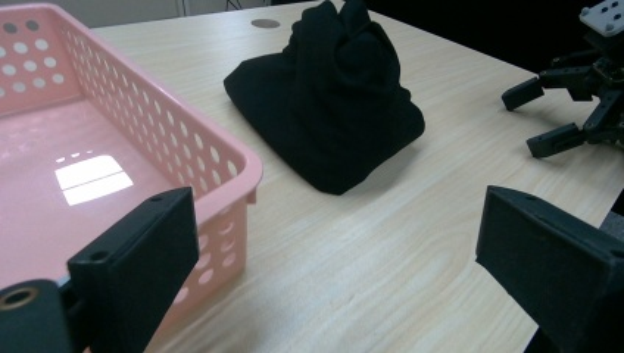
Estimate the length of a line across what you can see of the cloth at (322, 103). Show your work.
Actual span: about 12.7 cm
Edge pixels: (269, 145), (393, 48)
Apparent span = sqrt((393 - 269)^2 + (145 - 48)^2) = 157 px
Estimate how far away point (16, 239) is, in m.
0.198
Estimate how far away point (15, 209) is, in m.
0.214
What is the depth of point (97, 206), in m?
0.222
